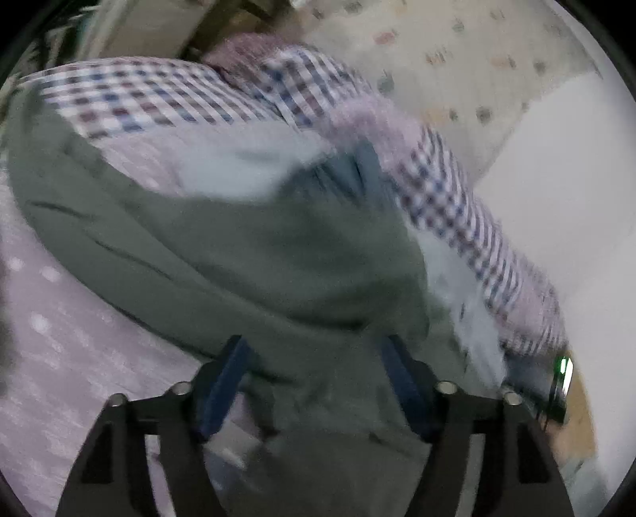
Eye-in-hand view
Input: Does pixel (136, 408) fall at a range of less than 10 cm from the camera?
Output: Yes
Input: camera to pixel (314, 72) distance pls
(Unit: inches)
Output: Approximately 17.9 in
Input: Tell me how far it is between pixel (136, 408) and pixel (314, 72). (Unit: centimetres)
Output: Approximately 68.3 cm
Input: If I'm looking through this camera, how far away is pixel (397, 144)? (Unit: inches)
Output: Approximately 19.9 in
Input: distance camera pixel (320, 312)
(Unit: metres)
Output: Approximately 0.150 m
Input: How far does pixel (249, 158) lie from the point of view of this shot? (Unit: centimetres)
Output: Approximately 21.2 cm
